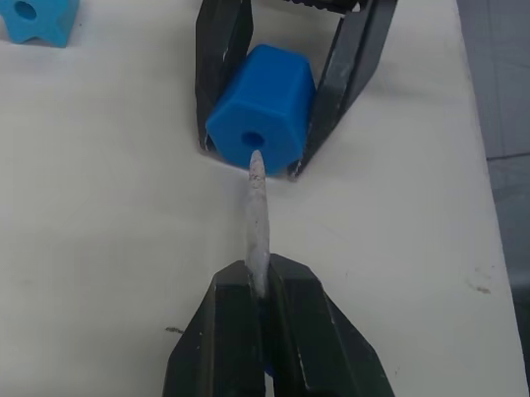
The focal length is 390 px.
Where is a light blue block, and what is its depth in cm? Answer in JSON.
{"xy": [261, 112], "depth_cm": 11.1}
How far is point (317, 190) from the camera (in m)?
0.133
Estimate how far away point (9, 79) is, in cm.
14.7
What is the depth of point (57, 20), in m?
0.145
